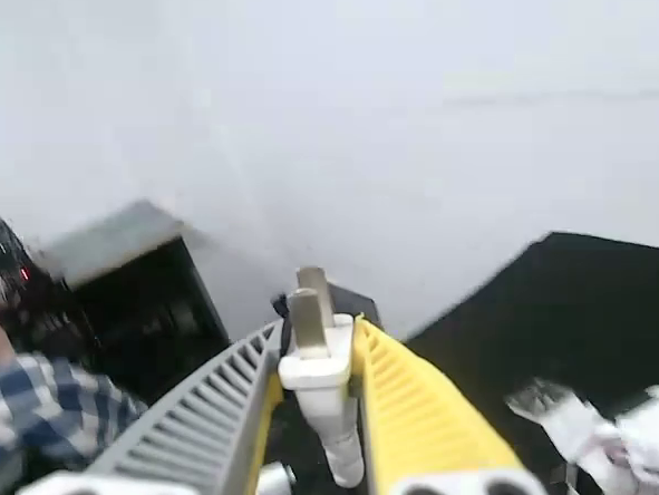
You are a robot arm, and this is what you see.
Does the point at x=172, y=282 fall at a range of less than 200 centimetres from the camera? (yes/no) Yes.
